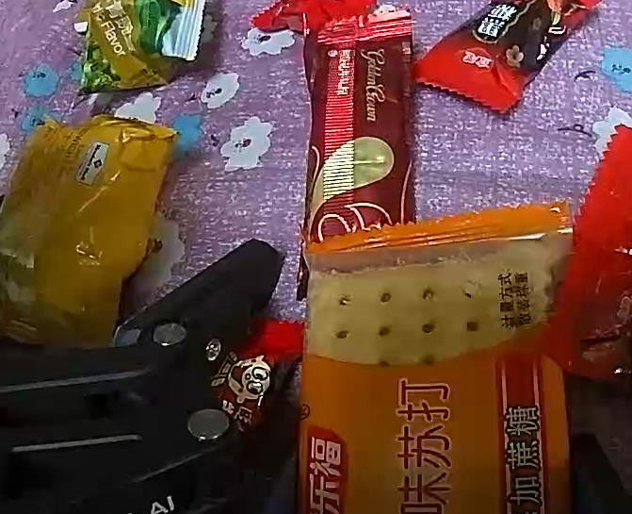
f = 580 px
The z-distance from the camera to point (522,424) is 4 inches.
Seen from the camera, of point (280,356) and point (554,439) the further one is point (280,356).
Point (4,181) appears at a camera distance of 8 inches.
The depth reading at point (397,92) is 6 inches.
